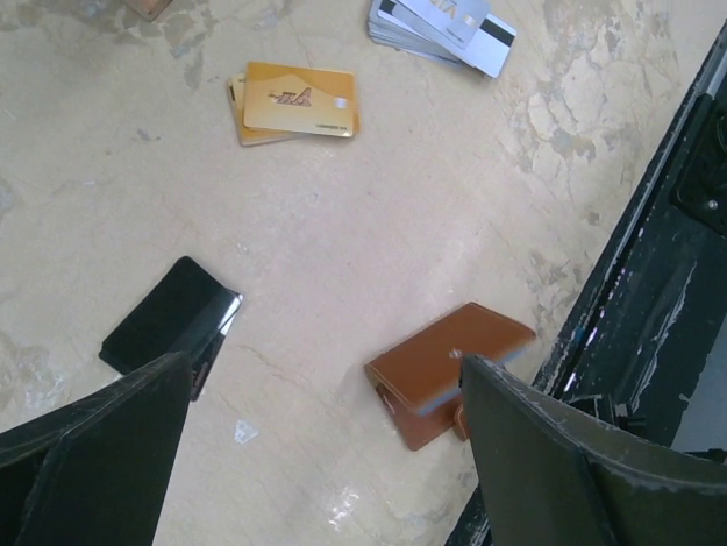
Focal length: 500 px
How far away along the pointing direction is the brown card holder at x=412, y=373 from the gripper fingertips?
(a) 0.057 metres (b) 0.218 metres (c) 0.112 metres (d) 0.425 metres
c
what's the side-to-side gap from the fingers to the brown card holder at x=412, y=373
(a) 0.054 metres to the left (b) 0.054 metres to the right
b
